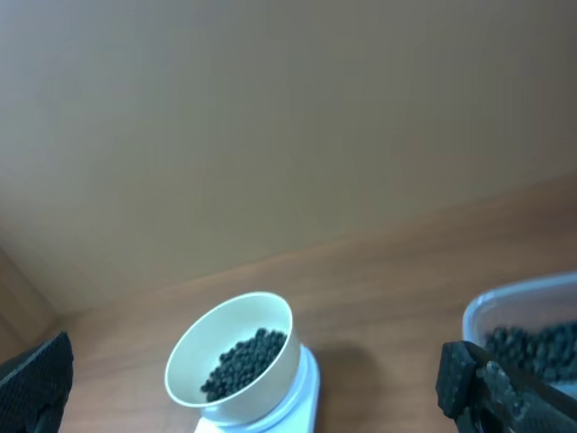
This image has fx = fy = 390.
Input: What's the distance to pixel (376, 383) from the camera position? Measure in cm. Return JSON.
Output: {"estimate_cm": 45}
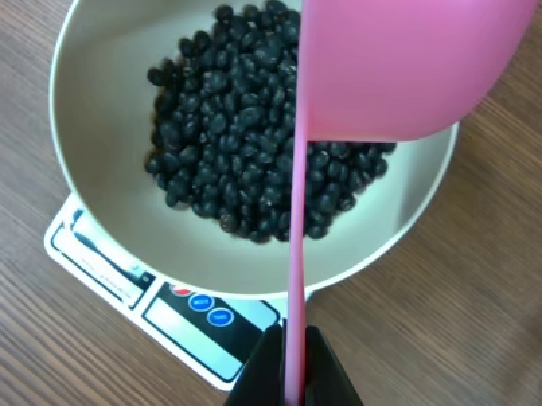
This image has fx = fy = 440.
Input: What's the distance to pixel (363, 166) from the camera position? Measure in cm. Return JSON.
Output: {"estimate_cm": 22}
